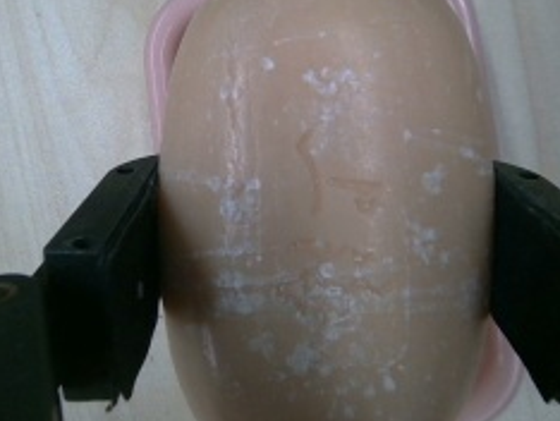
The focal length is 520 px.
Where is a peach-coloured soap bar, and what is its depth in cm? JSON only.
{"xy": [329, 147], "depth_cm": 6.9}
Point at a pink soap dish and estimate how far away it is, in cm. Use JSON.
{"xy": [498, 376], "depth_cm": 12.7}
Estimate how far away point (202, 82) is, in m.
0.075
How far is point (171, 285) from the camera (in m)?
0.080
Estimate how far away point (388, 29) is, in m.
0.071
